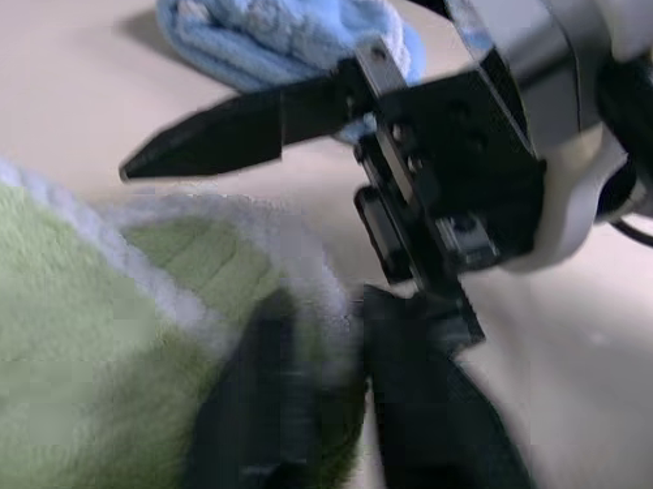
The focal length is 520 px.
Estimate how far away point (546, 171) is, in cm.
12.8
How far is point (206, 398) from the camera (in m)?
0.072
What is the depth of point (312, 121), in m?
0.168
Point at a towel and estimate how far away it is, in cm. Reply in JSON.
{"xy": [258, 16], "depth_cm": 29.6}
